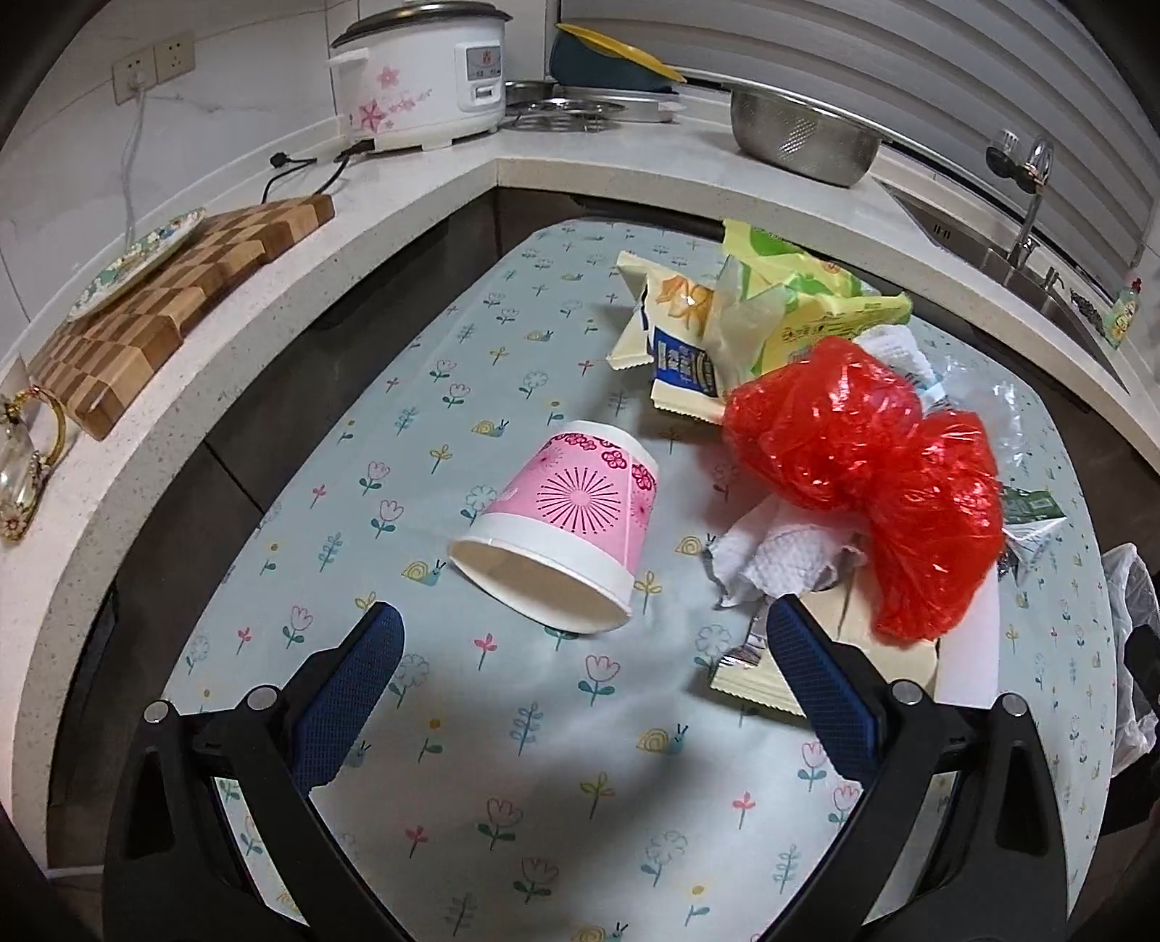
<question>How wide must the gripper open to fit around the pink paper cup?
[1] 4.7 centimetres
[2] 9.5 centimetres
[3] 6.7 centimetres
[4] 13.5 centimetres</question>
<answer>2</answer>
<question>Report the depth value at the pink paper cup.
[1] 28.6 centimetres
[2] 16.3 centimetres</question>
<answer>2</answer>
<question>How far does the red plastic bag at 835,430 sit from the pink paper cup at 557,544?
[1] 11.2 centimetres
[2] 18.8 centimetres</question>
<answer>1</answer>
